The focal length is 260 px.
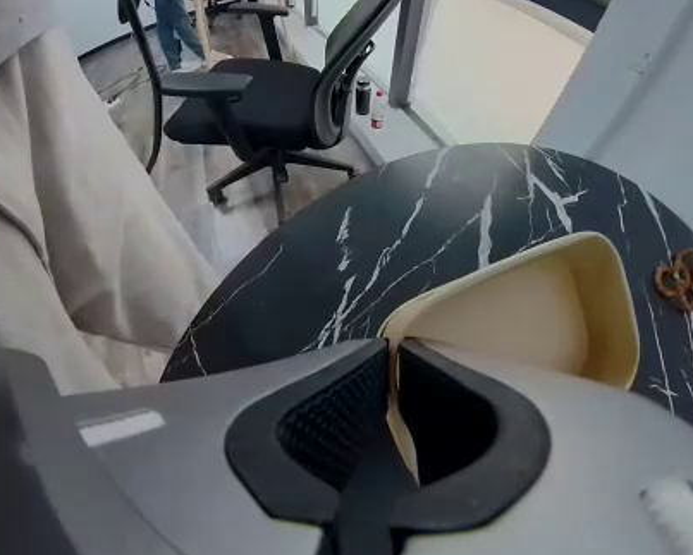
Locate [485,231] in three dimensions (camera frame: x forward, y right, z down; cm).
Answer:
(22.0, 13.2, -4.0)

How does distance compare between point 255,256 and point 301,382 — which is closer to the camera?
point 301,382

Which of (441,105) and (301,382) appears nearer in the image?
(301,382)

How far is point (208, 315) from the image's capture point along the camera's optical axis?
0.202 meters

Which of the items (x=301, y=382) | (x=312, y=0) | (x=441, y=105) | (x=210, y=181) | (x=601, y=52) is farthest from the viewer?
(x=312, y=0)

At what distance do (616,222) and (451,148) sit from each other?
0.787 feet

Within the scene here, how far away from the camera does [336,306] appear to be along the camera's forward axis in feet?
0.666

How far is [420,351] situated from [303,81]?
0.989 m

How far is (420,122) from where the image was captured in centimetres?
113.6

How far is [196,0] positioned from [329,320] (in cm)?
239.9

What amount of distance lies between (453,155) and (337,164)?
88.4 centimetres

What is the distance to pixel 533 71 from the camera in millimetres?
508

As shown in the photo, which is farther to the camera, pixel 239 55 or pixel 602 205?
pixel 239 55

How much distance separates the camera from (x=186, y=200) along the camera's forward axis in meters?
1.122

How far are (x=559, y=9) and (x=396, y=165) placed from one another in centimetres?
72.8

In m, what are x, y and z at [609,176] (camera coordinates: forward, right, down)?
(0.242, 0.388, -0.128)

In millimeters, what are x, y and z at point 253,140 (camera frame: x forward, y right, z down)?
(698, -295, -397)

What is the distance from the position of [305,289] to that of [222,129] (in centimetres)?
62.7

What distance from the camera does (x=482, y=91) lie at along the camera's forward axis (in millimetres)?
743

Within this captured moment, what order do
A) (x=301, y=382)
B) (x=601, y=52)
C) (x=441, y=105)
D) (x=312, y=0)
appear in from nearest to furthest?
(x=301, y=382) → (x=601, y=52) → (x=441, y=105) → (x=312, y=0)

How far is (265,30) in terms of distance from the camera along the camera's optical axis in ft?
2.296

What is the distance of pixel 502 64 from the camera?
591mm

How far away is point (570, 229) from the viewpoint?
0.708ft
